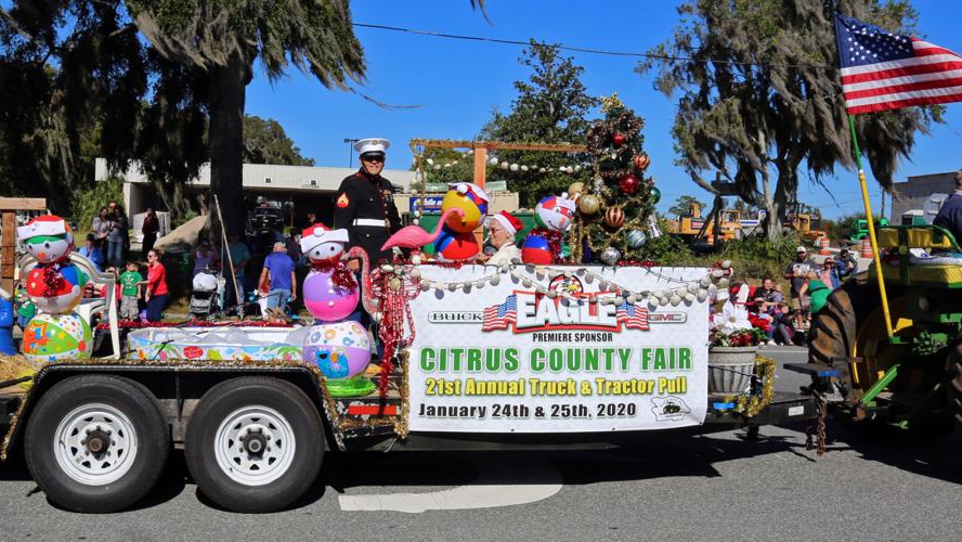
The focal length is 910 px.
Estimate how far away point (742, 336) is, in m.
5.775
